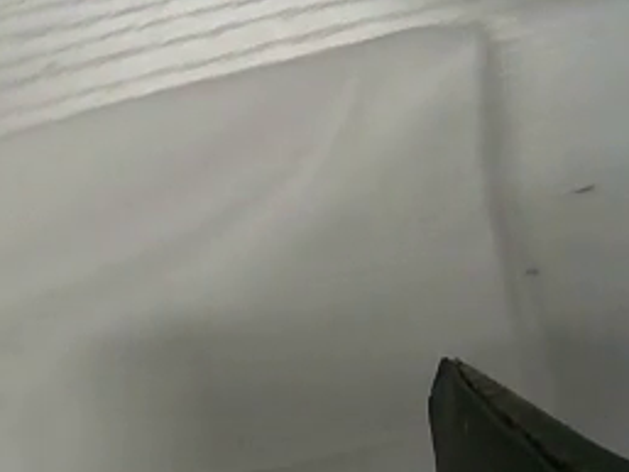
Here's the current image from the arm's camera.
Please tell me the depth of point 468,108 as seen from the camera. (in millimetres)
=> 216 mm
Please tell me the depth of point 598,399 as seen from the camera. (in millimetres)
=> 222 mm
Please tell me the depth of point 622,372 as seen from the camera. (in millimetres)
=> 220 mm
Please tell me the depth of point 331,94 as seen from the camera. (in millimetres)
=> 218 mm
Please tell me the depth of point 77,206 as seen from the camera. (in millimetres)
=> 226 mm
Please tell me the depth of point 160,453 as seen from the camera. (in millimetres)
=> 233 mm
